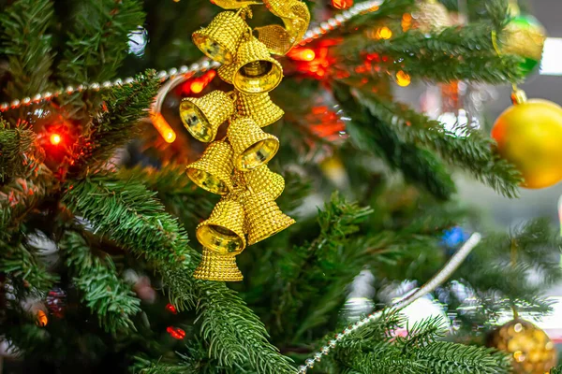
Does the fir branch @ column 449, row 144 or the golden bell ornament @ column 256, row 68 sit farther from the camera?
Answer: The fir branch
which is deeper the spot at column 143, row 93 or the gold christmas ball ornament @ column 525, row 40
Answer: The gold christmas ball ornament @ column 525, row 40
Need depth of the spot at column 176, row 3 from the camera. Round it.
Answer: 27 inches
